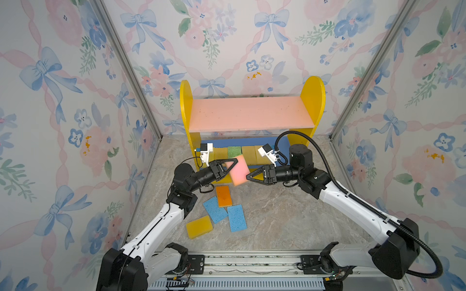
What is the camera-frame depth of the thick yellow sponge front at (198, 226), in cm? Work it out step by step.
Edge pixels: (186, 231), (211, 222)
Actual size: about 11.7 cm
Apparent size = sqrt((211 - 186)^2 + (231 - 222)^2) = 27 px
Focal length: about 180 px
Distance = focal length * actual size / apparent size = 180 * 11.7 / 27 = 78.0 cm
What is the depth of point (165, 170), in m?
1.058
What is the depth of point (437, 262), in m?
0.377
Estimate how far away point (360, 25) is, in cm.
77.7
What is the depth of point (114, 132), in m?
0.811
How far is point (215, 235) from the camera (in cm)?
83.3
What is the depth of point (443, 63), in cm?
60.0
